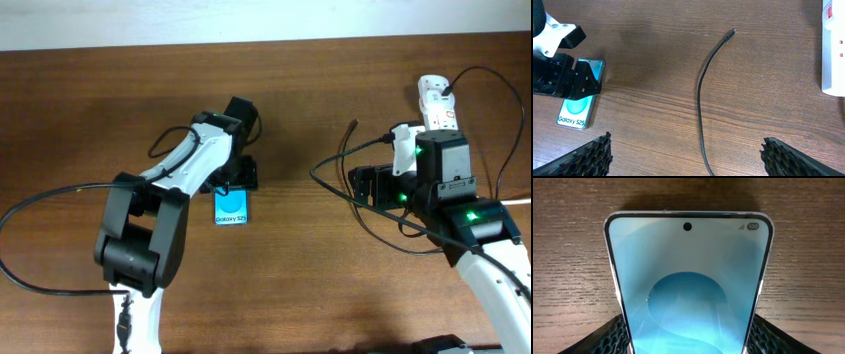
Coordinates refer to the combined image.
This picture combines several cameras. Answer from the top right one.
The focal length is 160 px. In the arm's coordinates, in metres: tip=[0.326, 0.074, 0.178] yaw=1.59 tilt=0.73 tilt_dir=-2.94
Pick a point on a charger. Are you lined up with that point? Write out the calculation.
Charger: pixel (699, 98)
Spot straight below the gripper: (705, 138)
Error right in the image ≈ -0.010 m
Error up in the image ≈ 0.070 m
Image right, in the arm's axes = (cos(yaw), sin(yaw)) = (cos(1.59), sin(1.59)) = (-0.019, 1.000)
Image up, in the arm's axes = (-sin(yaw), cos(yaw)) = (-1.000, -0.019)
Move = error right · image right + error up · image up = -0.010 · (-0.019, 1.000) + 0.070 · (-1.000, -0.019) = (-0.070, -0.011) m
New position = tip + move = (0.326, 0.074) + (-0.070, -0.011) = (0.256, 0.063) m
Length of the move = √((-0.070)² + (-0.011)²) = 0.071 m
Lined up (within 0.02 m)? 0.071 ≥ 0.02, so no
